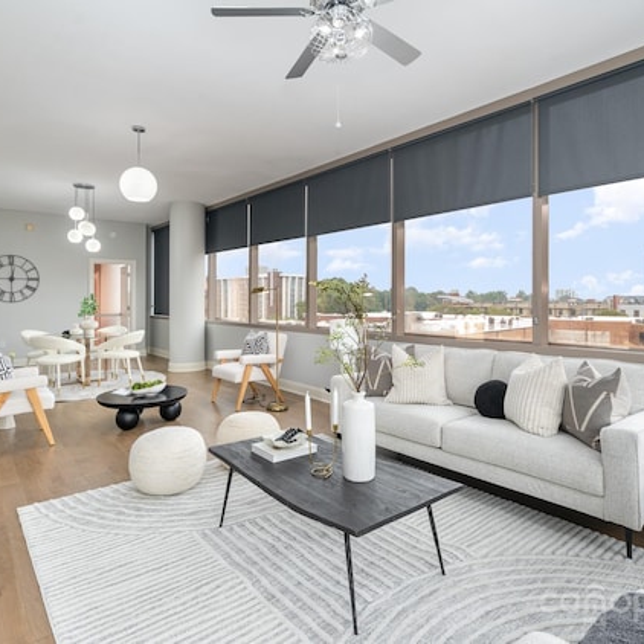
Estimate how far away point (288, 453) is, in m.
2.475
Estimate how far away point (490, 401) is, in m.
3.128
